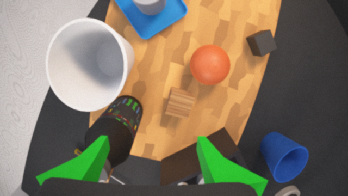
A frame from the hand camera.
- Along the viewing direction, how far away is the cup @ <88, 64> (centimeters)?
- Maybe 23.3 cm.
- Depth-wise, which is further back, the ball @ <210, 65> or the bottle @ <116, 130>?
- The ball sits farther back.
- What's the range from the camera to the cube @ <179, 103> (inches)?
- The camera is 9.9 in from the cube @ <179, 103>.
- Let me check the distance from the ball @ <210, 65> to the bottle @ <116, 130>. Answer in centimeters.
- They're about 13.3 cm apart.
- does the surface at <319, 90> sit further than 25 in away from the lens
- No.
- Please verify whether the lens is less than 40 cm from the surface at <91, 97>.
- Yes.
